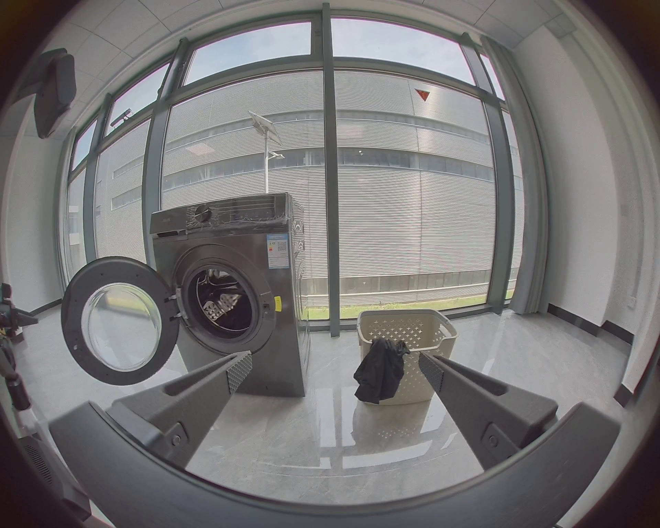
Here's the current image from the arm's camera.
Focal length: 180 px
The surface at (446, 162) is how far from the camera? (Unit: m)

1.133

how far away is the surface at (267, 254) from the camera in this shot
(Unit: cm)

53.9

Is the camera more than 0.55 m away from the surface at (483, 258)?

Yes.

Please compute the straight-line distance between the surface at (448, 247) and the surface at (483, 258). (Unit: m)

0.426

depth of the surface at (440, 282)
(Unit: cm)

133.1

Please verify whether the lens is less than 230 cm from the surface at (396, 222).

Yes.

